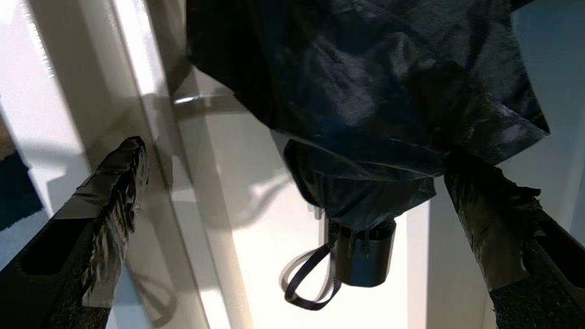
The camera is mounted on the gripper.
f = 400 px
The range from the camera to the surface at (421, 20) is 125 mm.
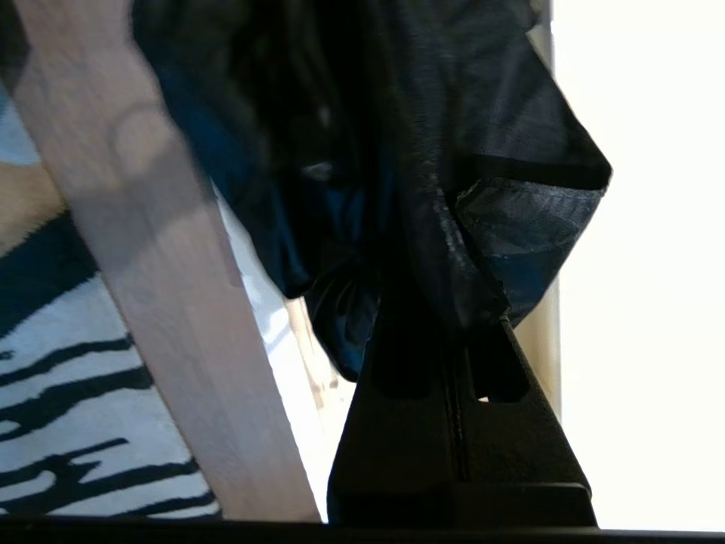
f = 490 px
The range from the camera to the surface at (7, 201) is 621 mm.
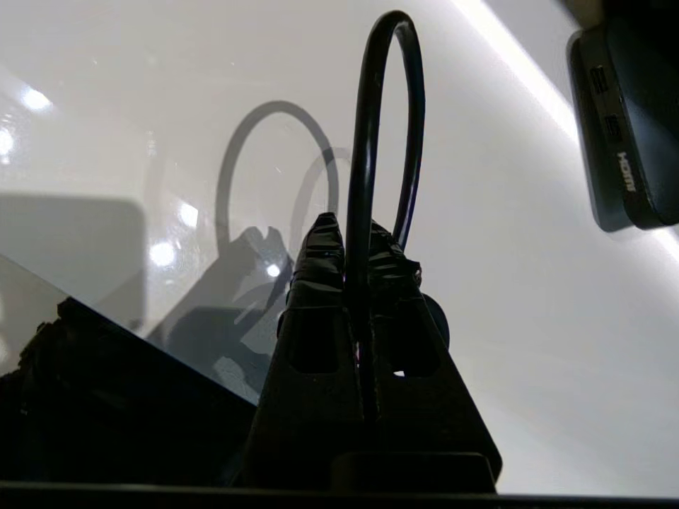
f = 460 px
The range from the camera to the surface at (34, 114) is 213 mm.
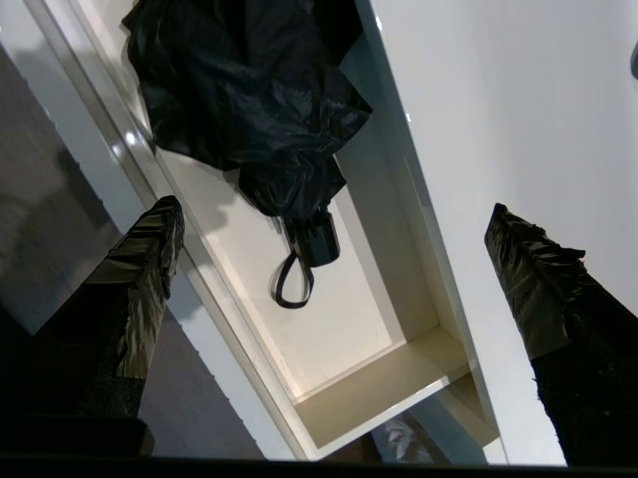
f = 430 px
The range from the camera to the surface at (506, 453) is 384 mm.
